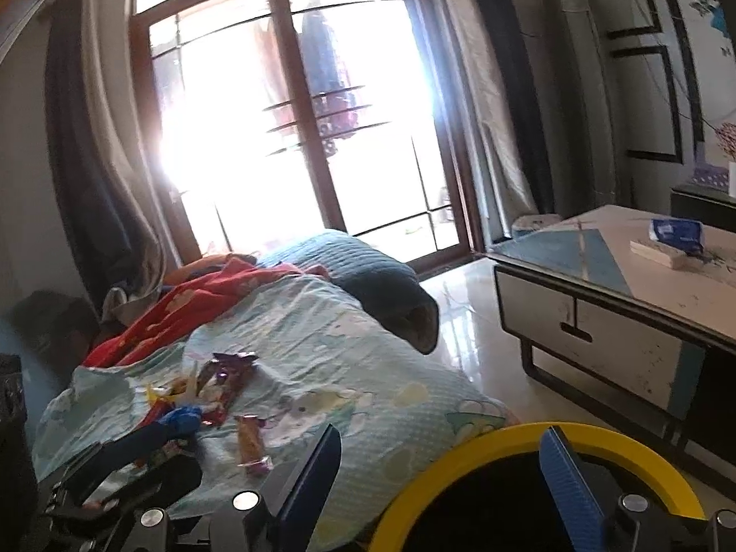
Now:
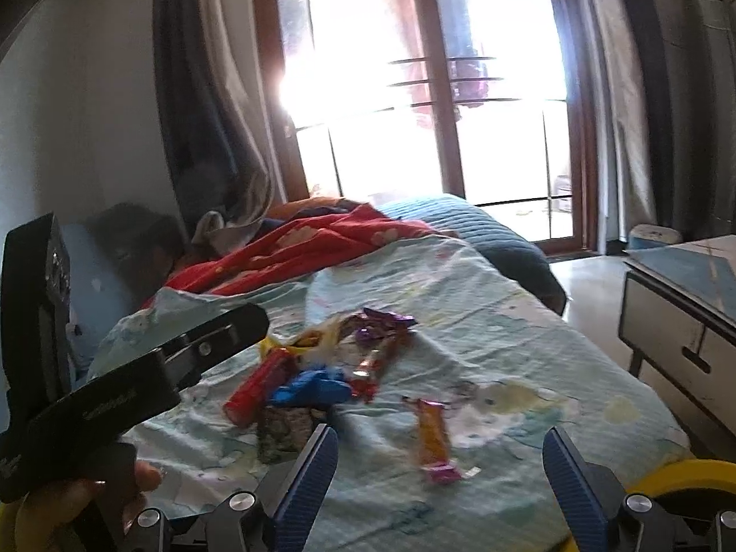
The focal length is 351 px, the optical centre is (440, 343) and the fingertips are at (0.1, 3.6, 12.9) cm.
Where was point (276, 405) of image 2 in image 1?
[156, 442]
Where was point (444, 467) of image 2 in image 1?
[256, 463]
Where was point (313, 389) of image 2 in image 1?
[175, 424]
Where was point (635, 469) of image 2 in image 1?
[423, 443]
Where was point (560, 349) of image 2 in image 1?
[367, 353]
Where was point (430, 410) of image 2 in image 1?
[245, 422]
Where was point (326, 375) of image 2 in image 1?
[183, 412]
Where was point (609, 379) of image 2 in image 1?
[405, 369]
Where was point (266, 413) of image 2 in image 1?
[152, 450]
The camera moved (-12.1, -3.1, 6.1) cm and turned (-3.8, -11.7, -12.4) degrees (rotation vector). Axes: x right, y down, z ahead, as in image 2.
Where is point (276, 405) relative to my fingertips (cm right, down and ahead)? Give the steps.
In image 1: (156, 442)
Lens distortion: too large to triangulate
Depth: about 29.0 cm
Right of the camera: about -14.9 cm
Down from the camera: about 5.6 cm
Offset = (right, down, depth) - fingertips = (-14.9, 5.6, 29.0) - (0.1, 3.6, 12.9) = (-15.0, 2.0, 16.1) cm
Between the fingers? no
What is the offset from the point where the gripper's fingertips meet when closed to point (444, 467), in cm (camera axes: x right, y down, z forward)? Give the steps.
In image 1: (256, 463)
Lens distortion: too large to triangulate
Depth: about 22.8 cm
Right of the camera: about 0.3 cm
Down from the camera: about 8.4 cm
Offset = (right, down, depth) - fingertips = (0.3, 8.4, 22.8) - (0.1, 3.6, 12.9) = (0.2, 4.8, 9.9) cm
Between the fingers? no
